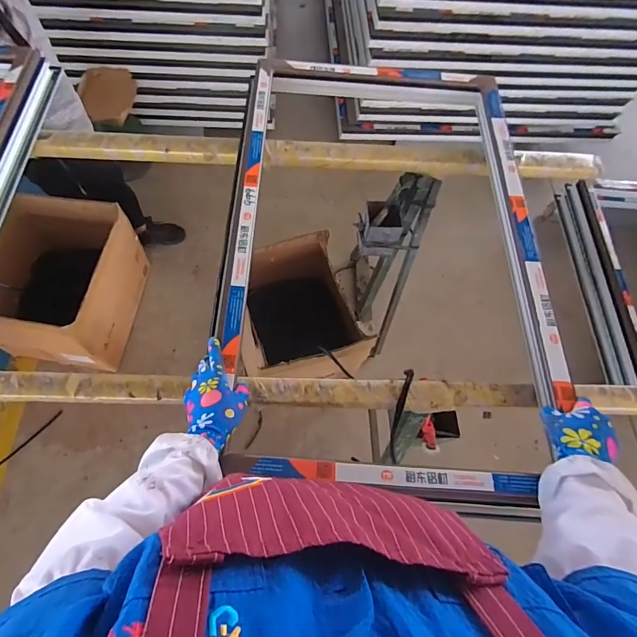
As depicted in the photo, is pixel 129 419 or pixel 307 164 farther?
pixel 129 419

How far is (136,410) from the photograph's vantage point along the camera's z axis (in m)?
1.45

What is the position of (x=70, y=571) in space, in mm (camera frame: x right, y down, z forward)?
(-189, 193, 284)

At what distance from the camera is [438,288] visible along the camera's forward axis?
6.101 feet

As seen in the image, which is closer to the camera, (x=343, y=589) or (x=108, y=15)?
(x=343, y=589)

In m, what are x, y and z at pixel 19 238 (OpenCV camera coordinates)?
(-1.096, -0.290, 1.357)

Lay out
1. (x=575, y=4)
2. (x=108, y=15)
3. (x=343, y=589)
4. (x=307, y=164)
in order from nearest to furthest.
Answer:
(x=343, y=589), (x=307, y=164), (x=108, y=15), (x=575, y=4)

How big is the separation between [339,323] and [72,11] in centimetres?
156.8

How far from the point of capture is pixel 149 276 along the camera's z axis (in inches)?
67.89

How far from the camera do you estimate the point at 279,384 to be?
68.2 centimetres

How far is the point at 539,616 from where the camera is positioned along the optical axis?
24.7cm

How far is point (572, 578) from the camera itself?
351 millimetres

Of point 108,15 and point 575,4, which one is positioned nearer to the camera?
point 108,15

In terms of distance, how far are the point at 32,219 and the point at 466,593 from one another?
1.68 metres

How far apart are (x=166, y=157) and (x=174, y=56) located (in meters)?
1.18

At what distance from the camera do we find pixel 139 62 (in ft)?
5.57

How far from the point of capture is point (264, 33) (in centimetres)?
163.5

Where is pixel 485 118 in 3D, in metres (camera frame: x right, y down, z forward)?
(0.386, -0.469, 0.973)

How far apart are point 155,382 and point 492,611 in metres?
0.57

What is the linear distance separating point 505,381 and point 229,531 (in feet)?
5.43

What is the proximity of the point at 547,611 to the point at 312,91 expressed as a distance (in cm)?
231.0

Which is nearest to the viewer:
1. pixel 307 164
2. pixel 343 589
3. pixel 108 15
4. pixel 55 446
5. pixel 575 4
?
pixel 343 589

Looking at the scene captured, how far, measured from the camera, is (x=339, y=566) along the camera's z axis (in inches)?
9.78
